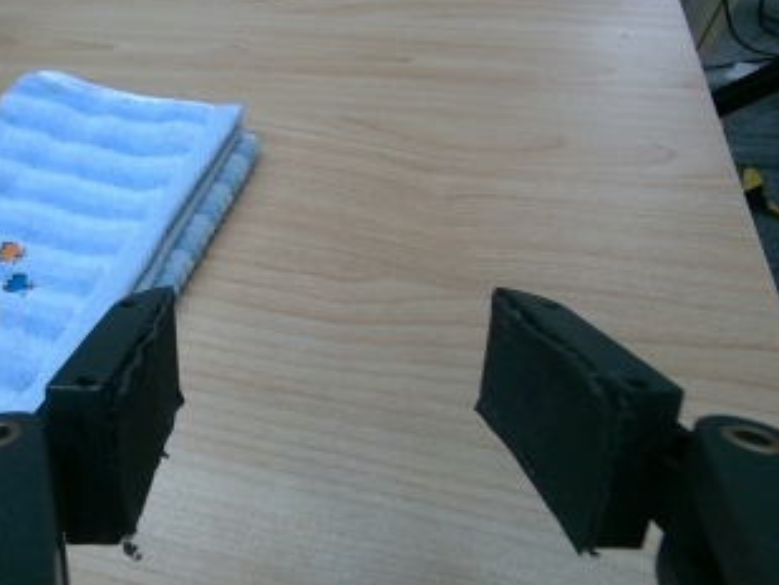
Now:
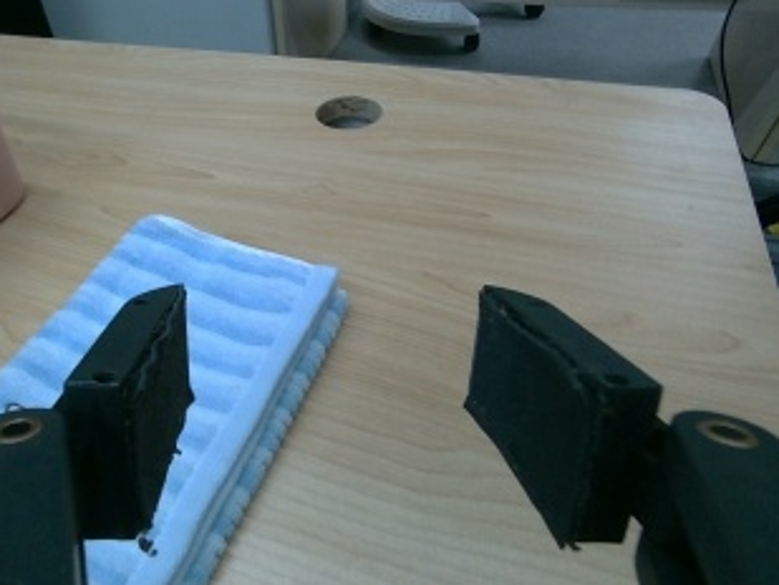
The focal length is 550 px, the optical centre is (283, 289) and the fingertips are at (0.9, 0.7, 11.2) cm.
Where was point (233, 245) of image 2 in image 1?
[125, 96]
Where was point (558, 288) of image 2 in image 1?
[487, 120]
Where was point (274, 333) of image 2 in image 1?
[170, 174]
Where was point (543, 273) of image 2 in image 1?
[471, 107]
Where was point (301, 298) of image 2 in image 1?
[200, 137]
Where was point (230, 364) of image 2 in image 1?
[122, 210]
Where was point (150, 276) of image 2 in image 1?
[31, 134]
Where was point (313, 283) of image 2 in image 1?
[214, 121]
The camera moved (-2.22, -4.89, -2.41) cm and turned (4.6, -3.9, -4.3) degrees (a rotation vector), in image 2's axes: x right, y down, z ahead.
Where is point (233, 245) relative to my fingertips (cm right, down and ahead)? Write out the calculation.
In image 1: (125, 96)
Lens distortion: small
Corrected for the turn = (125, 96) rotated by (-4.6, 3.9, 4.3) degrees = (181, 138)
Disparity in y = 138 - 245 = -107 px
Pixels from centre = 138 - 289 = -151 px
Depth = (focal length * move down - pixels from centre * move ahead) / disparity = (550 * (-4.89) - (-151) * (-2.41)) / (-107) = (-2689.5 - 363.91) / (-107) = -3053.41 / (-107) = 28.5 cm
Right of the camera = (x - centre x) * depth / focal length = (233 - 283) * 28.5 / 550 = -2.6 cm
Down from the camera = (y - centre y) * depth / focal length = (245 - 289) * 28.5 / 550 = -2.3 cm
Offset = (right, down, depth) - fingertips = (-2.6, -2.3, 28.5) - (0.9, 0.7, 11.2) = (-3.5, -3.0, 17.3) cm
If I closed now, would that point be between the fingertips? no
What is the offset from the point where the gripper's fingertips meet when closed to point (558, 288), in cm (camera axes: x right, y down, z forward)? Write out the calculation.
In image 1: (487, 120)
Lens distortion: small
Corrected for the turn = (487, 120) rotated by (-4.6, 3.9, 4.3) degrees = (537, 180)
Disparity in y = 180 - 288 = -108 px
Pixels from centre = 180 - 289 = -109 px
Depth = (focal length * move down - pixels from centre * move ahead) / disparity = (550 * (-4.89) - (-109) * (-2.41)) / (-108) = (-2689.5 - 262.69) / (-108) = -2952.19 / (-108) = 27.3 cm
Right of the camera = (x - centre x) * depth / focal length = (558 - 283) * 27.3 / 550 = 13.7 cm
Down from the camera = (y - centre y) * depth / focal length = (288 - 289) * 27.3 / 550 = 0.0 cm
Offset = (right, down, depth) - fingertips = (13.7, 0.0, 27.3) - (0.9, 0.7, 11.2) = (12.8, -0.7, 16.1) cm
If I closed now, would that point be between the fingertips? no
